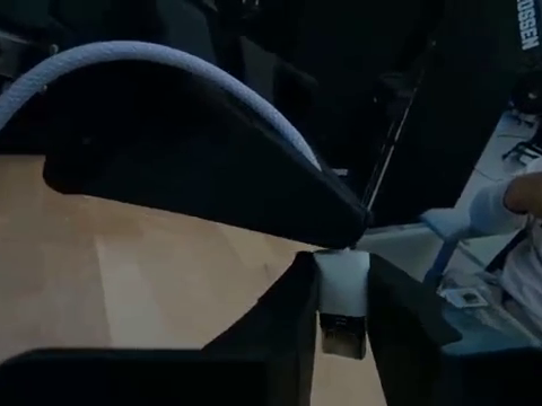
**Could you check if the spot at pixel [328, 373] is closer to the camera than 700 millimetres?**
yes

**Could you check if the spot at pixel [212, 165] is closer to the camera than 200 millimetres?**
yes

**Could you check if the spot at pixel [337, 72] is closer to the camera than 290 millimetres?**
no

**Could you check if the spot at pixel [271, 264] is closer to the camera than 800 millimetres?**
yes

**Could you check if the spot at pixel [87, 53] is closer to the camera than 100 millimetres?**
yes

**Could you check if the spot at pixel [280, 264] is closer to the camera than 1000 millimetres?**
yes

